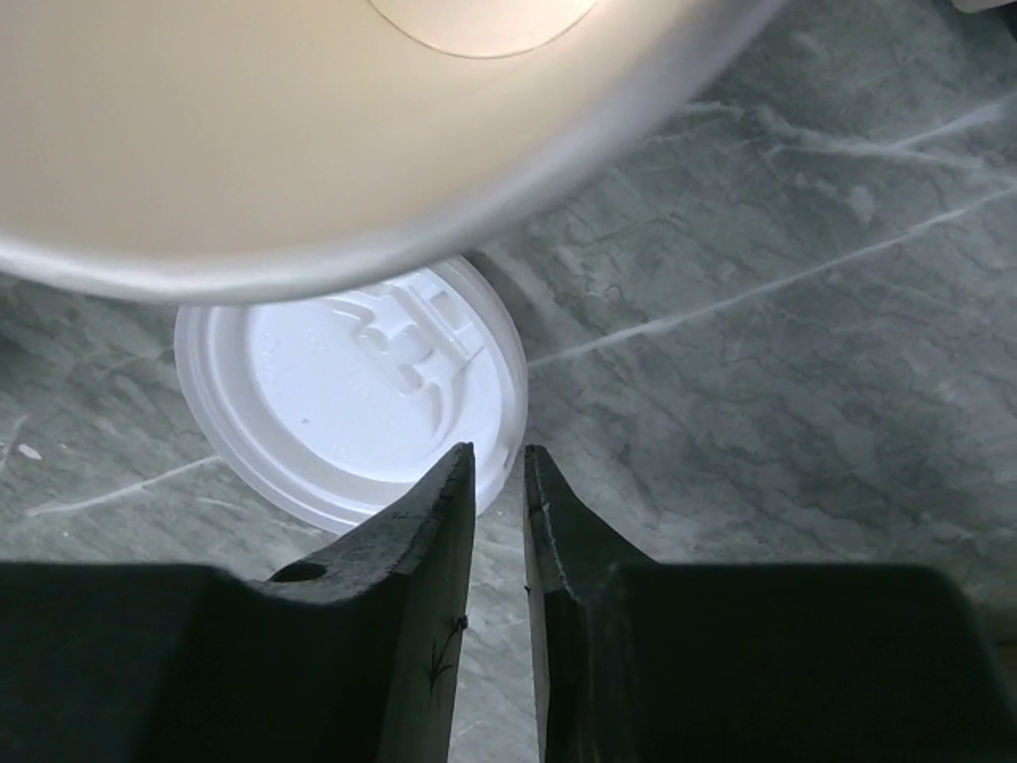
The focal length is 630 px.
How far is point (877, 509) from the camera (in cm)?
18.5
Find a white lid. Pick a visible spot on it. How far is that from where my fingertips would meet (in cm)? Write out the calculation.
Where the fingertips would meet: at (497, 455), depth ≈ 14.9 cm
White lid: at (329, 398), depth ≈ 18.4 cm
Ahead = object depth − fingertip depth = 18.4 − 14.9 = 3.5 cm
Right of the fingertips ≈ -5.1 cm
Down from the fingertips ≈ -1.3 cm
Straight-line distance = √(ahead² + right² + down²) = √(3.5² + (-5.1)² + (-1.3)²) = 6.3 cm
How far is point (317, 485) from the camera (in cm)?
19.0
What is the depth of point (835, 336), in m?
0.163
